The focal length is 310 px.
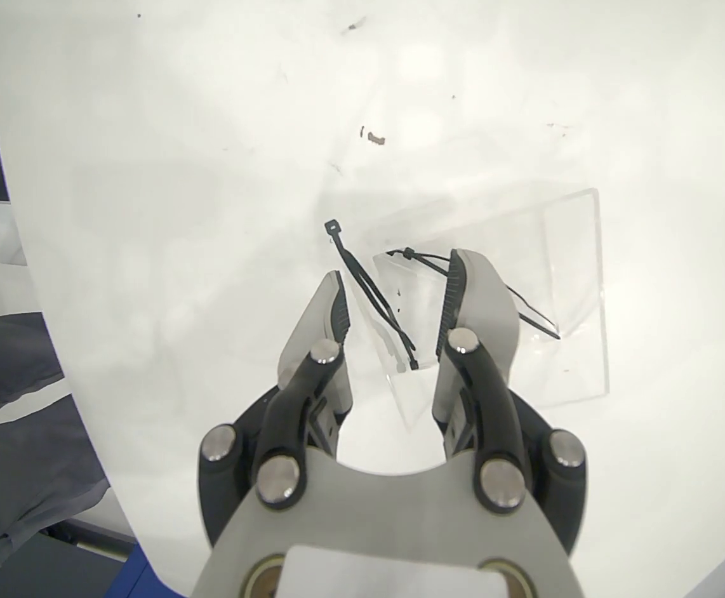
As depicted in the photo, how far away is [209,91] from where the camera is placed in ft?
0.397

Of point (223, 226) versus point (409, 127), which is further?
point (223, 226)

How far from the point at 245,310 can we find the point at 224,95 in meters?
0.102

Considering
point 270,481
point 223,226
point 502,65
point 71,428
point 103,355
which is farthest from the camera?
point 71,428

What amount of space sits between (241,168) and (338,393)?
0.108 meters

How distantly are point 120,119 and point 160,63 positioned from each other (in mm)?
32

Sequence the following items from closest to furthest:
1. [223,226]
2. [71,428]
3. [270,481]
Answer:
[270,481]
[223,226]
[71,428]

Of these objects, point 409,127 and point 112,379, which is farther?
point 112,379

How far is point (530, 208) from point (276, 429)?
129mm

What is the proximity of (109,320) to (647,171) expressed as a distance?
0.934 feet

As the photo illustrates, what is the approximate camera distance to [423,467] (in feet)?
0.672

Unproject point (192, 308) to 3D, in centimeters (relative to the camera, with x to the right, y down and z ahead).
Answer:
(-9.2, 0.6, 17.0)

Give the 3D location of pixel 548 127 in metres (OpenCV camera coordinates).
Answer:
(0.076, -0.069, 0.113)

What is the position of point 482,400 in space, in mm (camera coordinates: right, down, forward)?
(29, 25, 73)

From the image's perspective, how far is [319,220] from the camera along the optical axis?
0.141 m

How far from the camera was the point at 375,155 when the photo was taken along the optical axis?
12.6 cm

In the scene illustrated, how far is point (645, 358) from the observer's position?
152 millimetres

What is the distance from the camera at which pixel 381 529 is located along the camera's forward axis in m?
0.056

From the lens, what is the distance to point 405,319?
15.8 centimetres

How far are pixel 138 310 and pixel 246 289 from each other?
6.9 centimetres

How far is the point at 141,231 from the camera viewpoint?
152mm

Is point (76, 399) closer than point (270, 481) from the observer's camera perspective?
No

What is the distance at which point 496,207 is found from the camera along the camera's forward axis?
0.129m
